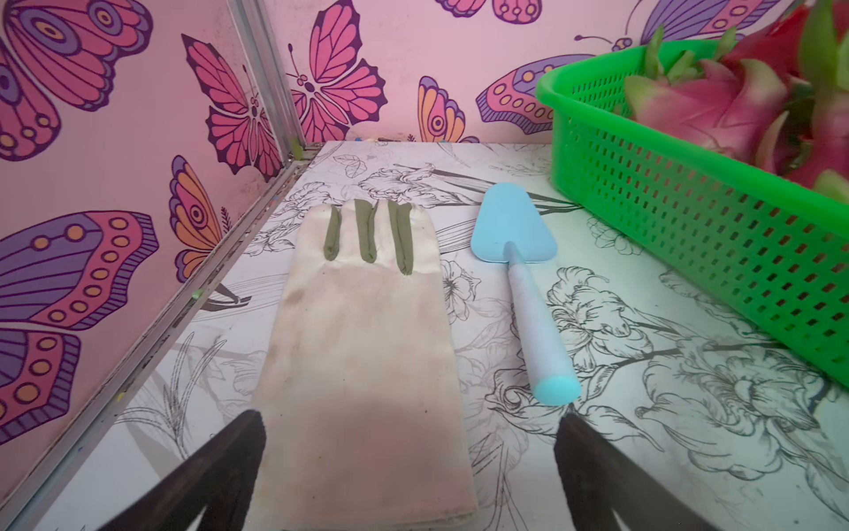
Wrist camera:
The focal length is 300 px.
In the wrist camera's image, what's the vertical gap between the green basket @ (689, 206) and the gripper's pointing direction?
Offset is 26 mm up.
How much more must the gripper move forward for its fingers to be level with the beige glove?
99 mm forward.
How far must the arm move sideways so the gripper is aligned with the light blue trowel?
I'd say 88 mm right.
Does the green basket appear on the right-hand side relative to the gripper? Yes or no?
Yes.
The beige glove: left or right of the hand?
Left.
